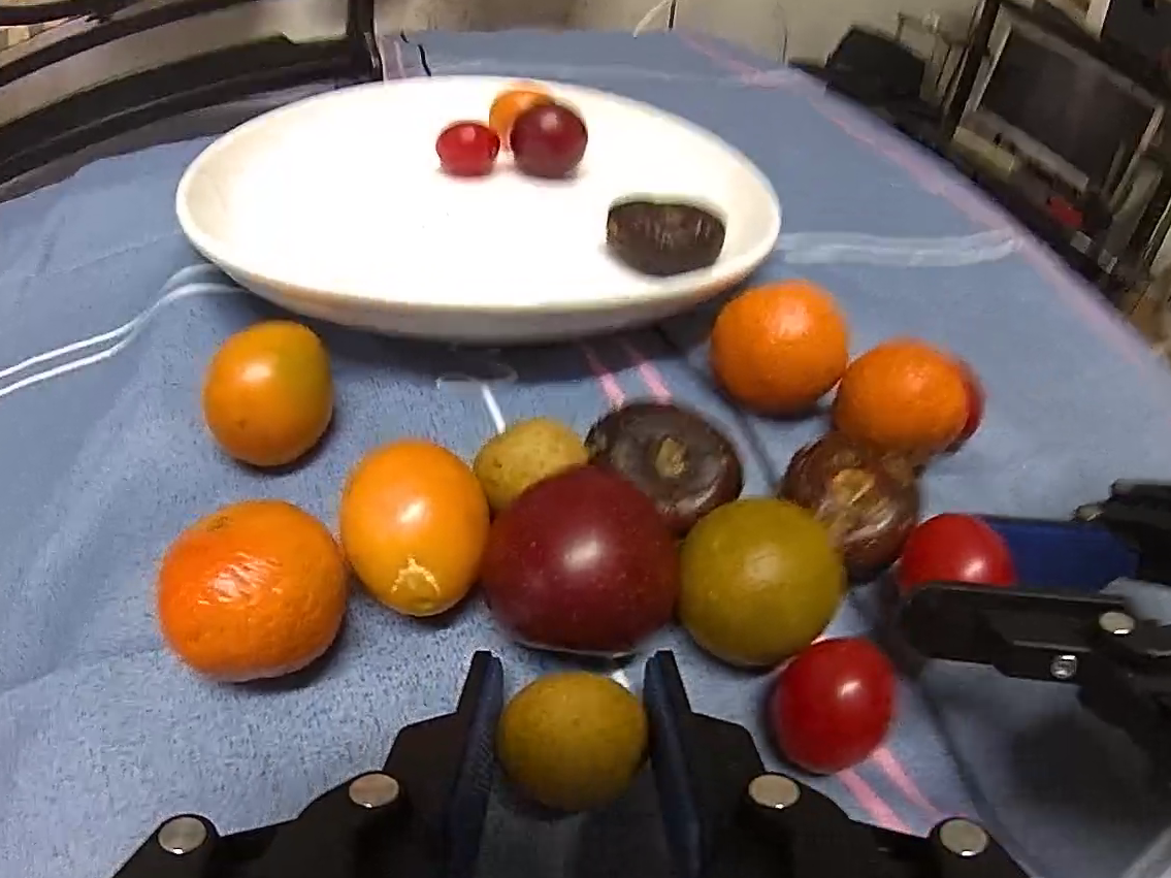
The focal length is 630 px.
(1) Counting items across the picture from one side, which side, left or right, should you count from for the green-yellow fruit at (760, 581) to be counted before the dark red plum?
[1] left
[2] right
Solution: 2
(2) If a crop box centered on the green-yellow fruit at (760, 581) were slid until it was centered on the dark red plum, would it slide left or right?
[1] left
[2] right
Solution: 1
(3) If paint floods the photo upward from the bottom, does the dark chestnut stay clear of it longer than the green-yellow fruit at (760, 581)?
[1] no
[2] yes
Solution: 2
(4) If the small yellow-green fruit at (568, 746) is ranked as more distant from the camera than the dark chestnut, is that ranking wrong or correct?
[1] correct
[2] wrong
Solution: 2
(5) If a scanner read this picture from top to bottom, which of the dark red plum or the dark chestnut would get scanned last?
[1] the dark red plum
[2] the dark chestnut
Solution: 1
